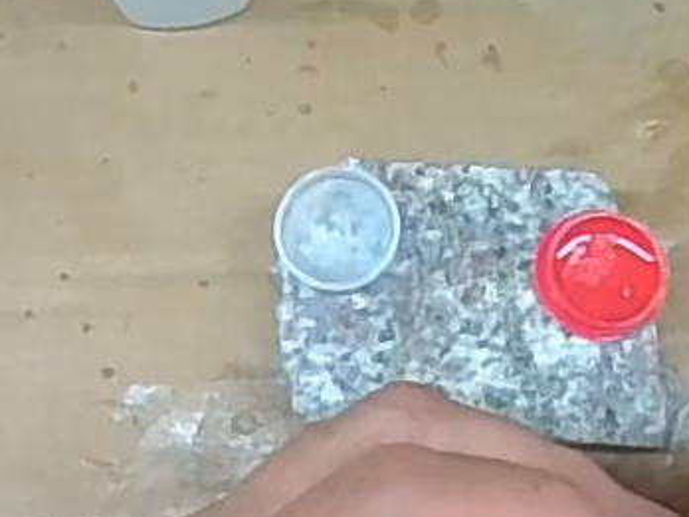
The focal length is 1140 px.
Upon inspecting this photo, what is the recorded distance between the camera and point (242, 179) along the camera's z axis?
276 millimetres

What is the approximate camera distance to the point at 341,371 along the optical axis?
248mm

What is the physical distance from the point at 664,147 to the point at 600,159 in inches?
0.62

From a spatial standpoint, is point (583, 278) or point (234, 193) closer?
point (583, 278)

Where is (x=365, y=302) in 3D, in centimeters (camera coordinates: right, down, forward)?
(0.5, 1.0, 25.0)

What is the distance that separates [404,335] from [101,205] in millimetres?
82

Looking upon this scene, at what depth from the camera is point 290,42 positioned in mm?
283

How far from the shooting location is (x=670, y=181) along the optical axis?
0.896ft

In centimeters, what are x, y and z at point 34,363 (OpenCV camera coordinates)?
(-7.2, 2.5, 26.7)

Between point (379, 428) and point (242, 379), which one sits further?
point (242, 379)

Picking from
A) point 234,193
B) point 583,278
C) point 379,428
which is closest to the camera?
point 379,428

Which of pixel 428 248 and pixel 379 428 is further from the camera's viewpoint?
pixel 428 248

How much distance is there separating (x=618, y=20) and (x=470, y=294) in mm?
84

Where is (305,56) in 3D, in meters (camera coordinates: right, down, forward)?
(-0.010, -0.050, 0.282)

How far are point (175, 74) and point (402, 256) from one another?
77 mm

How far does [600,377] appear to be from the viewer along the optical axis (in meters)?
0.246

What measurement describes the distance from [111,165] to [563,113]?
0.363 ft

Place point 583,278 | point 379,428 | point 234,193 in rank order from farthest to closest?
1. point 234,193
2. point 583,278
3. point 379,428

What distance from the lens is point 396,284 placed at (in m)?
0.251

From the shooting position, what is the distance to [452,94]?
0.917 ft

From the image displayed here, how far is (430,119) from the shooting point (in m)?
0.278

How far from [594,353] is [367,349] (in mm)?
49

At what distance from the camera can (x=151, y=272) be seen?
0.271 metres
